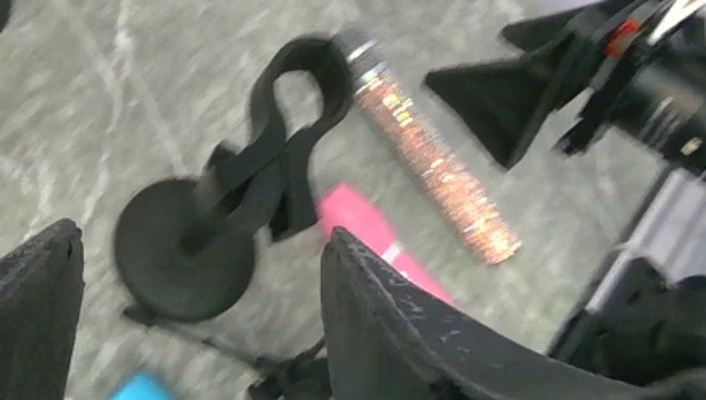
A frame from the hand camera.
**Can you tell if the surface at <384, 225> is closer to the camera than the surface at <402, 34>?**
Yes

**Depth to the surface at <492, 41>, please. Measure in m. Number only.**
0.707

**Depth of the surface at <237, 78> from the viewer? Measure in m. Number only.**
0.578

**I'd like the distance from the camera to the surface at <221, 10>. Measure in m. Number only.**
0.589

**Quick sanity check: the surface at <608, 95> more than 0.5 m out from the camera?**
No

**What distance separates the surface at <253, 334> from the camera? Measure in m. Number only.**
0.527

